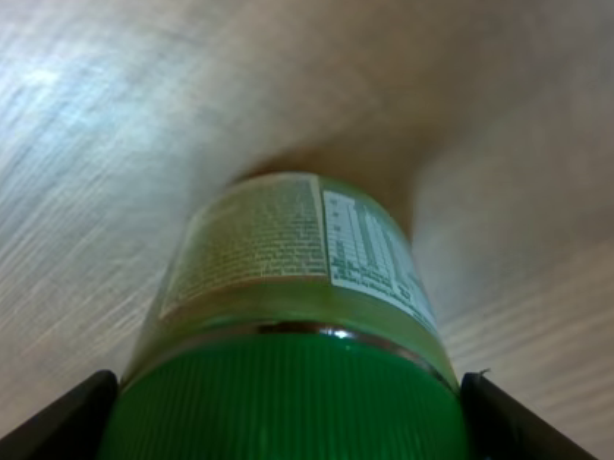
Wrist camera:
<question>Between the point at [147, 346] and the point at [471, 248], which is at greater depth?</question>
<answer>The point at [471, 248] is further away.</answer>
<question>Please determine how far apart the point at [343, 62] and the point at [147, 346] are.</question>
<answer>About 7.7 cm.</answer>
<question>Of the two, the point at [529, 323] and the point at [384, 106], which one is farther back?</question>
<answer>It's the point at [529, 323].</answer>
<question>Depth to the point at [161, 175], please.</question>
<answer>It's about 13.3 cm away.</answer>
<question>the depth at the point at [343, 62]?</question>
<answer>The point at [343, 62] sits about 11.3 cm away.</answer>
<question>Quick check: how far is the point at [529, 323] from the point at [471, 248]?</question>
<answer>Around 3.4 cm, point to point.</answer>
